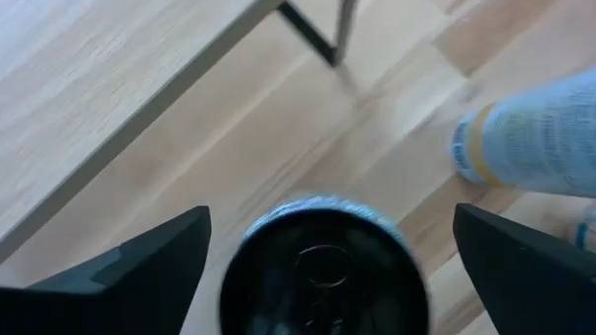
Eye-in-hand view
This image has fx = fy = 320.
Q1. Estimate the distance between the camera and point 238,240. (in mm)
A1. ~240mm.

Q2. Estimate the distance between the camera and point 73,127. (in mm)
A2. ~94mm.

Q3. Estimate the distance between the camera and point 553,78. (in mm)
A3. ~225mm.

Q4. Estimate the distance between the camera and point 555,138. (in mm)
A4. ~124mm.

Q5. Estimate the distance between the camera and point 533,139. (in mm)
A5. ~137mm.

